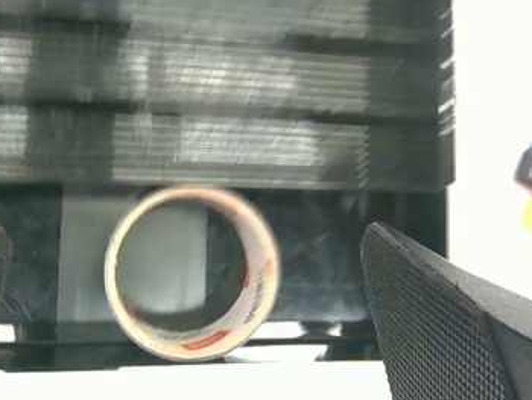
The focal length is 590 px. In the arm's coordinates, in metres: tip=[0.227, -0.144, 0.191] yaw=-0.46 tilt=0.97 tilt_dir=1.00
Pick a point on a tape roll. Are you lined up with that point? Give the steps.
Tape roll: at (209, 341)
Spot straight below the gripper: (137, 253)
Error right in the picture ~ 0.035 m
Error up in the picture ~ -0.043 m
Picture right, in the arm's axes = (cos(yaw), sin(yaw)) = (cos(-0.46), sin(-0.46)) = (0.896, -0.444)
Picture up, in the arm's axes = (-sin(yaw), cos(yaw)) = (0.444, 0.896)
Move = error right * picture right + error up * picture up = 0.035 * (0.896, -0.444) + (-0.043) * (0.444, 0.896) = (0.012, -0.054) m
Target = tip + move = (0.227, -0.144) + (0.012, -0.054) = (0.239, -0.198) m
Length of the move = sqrt(0.012**2 + (-0.054)**2) = 0.055 m
Lined up (within 0.02 m)? 0.055 >= 0.02, so no
